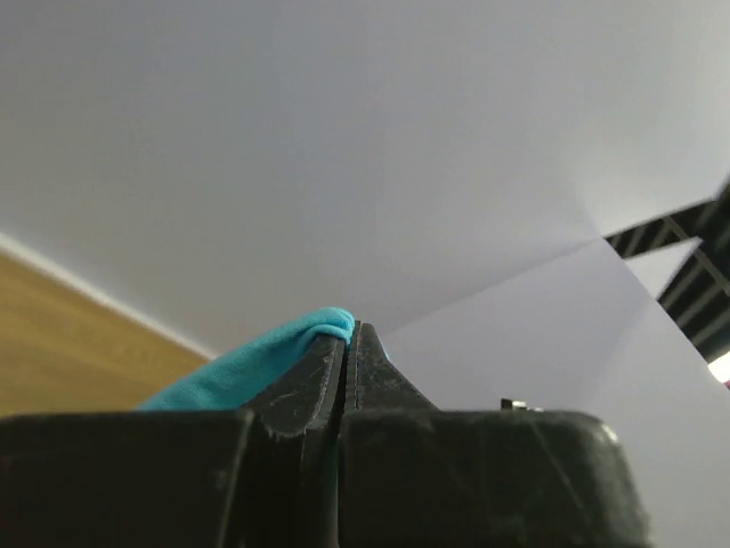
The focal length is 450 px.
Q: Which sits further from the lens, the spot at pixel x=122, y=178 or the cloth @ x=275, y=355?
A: spot at pixel x=122, y=178
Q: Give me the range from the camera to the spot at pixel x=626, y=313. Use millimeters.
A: 1003
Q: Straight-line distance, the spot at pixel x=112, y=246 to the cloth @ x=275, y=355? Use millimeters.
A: 587
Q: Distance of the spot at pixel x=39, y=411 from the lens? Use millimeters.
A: 490
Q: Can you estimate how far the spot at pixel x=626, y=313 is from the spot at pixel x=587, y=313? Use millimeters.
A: 80
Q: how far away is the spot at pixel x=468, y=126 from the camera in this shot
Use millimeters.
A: 666
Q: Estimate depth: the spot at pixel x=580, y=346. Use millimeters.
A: 1007
